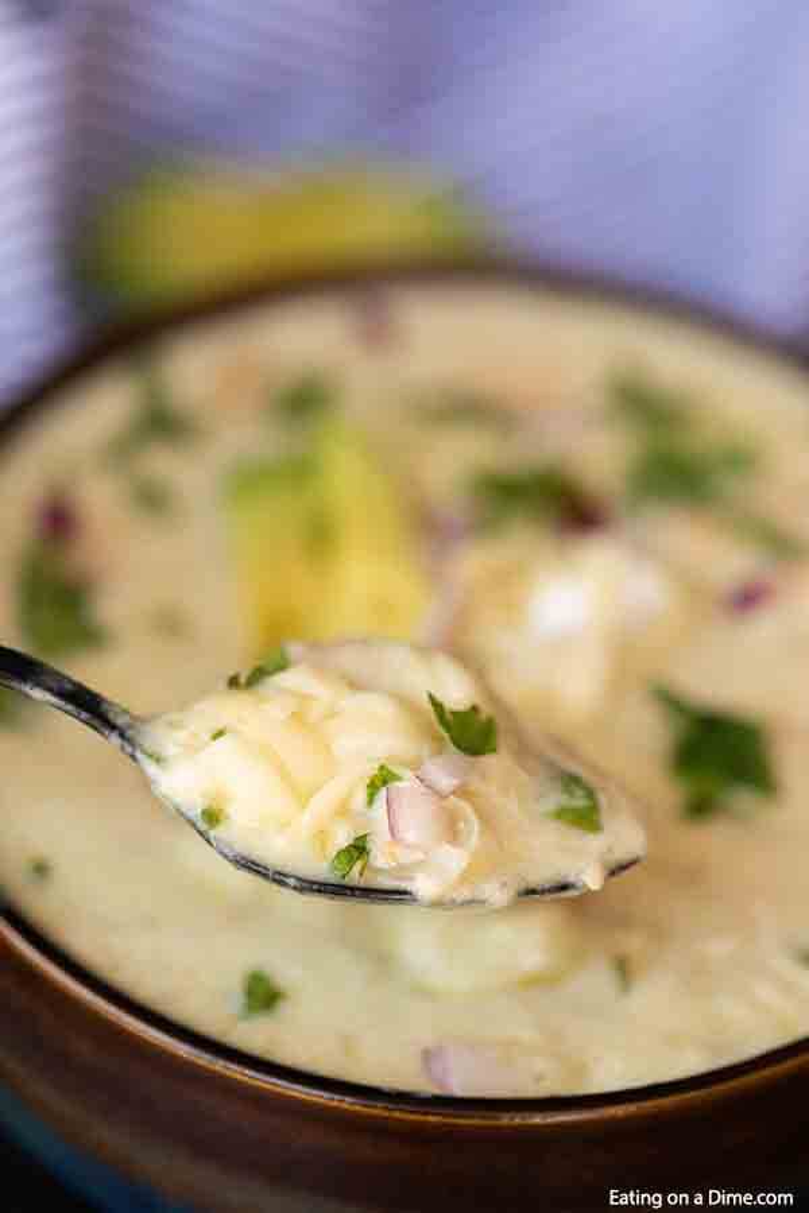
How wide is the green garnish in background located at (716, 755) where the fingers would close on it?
1.1 cm
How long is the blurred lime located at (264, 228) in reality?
6.5 cm
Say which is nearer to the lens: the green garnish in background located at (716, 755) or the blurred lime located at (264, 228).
The green garnish in background
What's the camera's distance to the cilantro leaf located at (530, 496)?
34.1 cm
